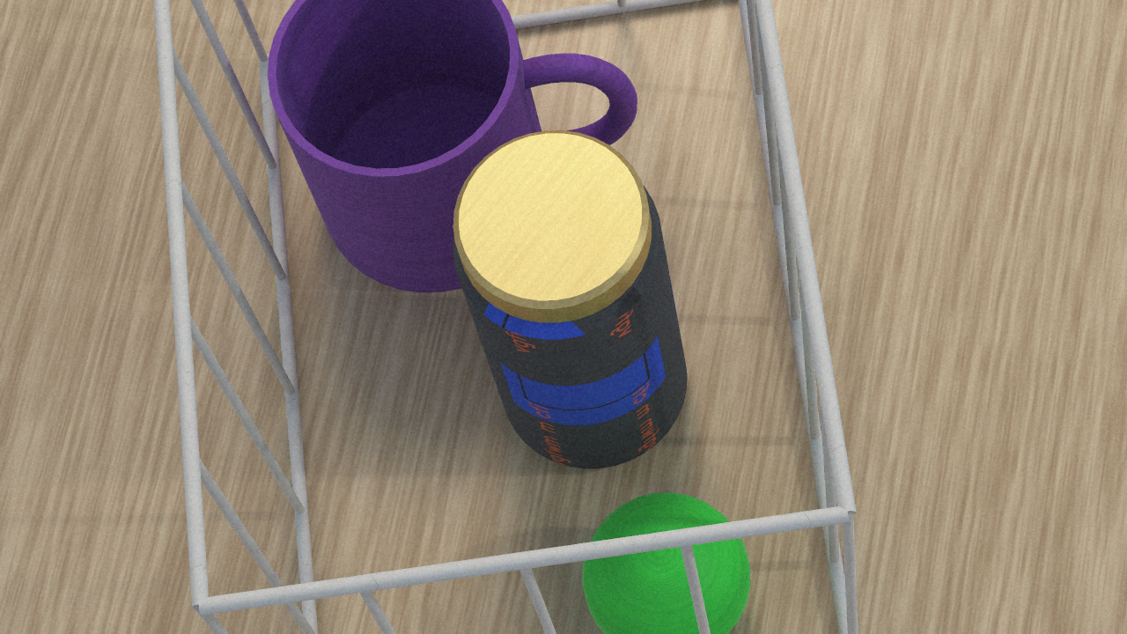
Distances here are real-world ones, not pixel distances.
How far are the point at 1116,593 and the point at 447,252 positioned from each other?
26.1cm

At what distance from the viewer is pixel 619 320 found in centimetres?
87.8

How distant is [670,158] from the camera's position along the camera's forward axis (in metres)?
1.036

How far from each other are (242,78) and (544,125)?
11.9 centimetres

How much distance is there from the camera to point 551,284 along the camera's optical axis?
2.826 ft

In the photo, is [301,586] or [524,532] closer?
[301,586]

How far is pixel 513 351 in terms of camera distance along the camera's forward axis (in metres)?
0.896

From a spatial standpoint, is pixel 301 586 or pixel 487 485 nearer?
pixel 301 586

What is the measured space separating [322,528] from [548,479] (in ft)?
0.270

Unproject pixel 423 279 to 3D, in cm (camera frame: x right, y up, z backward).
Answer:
(-5.1, 1.4, -101.5)

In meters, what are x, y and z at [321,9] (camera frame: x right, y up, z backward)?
(-0.085, 0.108, -0.978)

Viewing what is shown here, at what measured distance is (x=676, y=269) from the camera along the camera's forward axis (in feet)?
3.342

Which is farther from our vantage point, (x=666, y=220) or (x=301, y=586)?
(x=666, y=220)

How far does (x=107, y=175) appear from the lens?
1059mm

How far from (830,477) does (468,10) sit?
0.224 metres

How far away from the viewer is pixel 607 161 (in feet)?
2.873

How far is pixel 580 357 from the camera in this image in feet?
2.923

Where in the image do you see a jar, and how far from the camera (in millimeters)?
(571, 298), 859 millimeters
